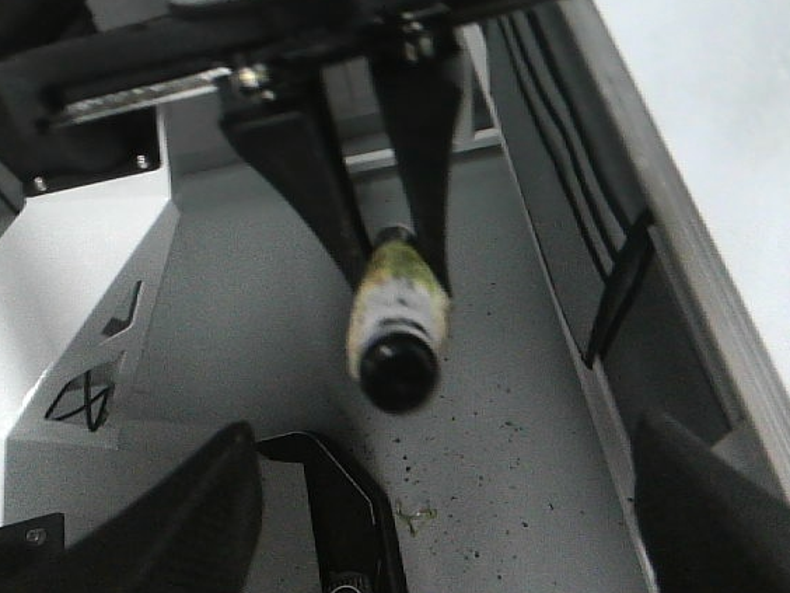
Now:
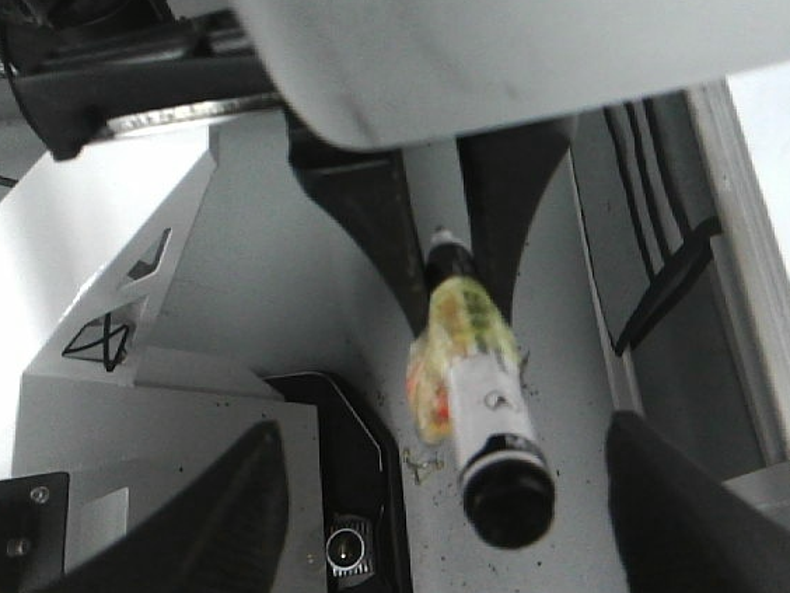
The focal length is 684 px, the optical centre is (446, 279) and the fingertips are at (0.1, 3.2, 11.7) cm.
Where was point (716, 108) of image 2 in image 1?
[624, 96]
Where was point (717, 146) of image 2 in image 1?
[630, 128]
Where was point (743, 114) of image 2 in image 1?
[645, 94]
